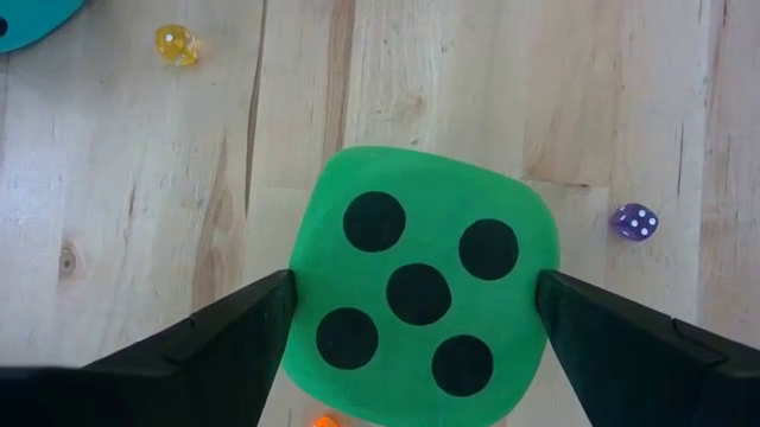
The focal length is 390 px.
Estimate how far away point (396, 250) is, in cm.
10.6
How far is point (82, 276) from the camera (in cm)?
18.3
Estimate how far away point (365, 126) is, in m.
0.186
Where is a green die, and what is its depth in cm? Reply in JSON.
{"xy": [425, 243], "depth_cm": 10.6}
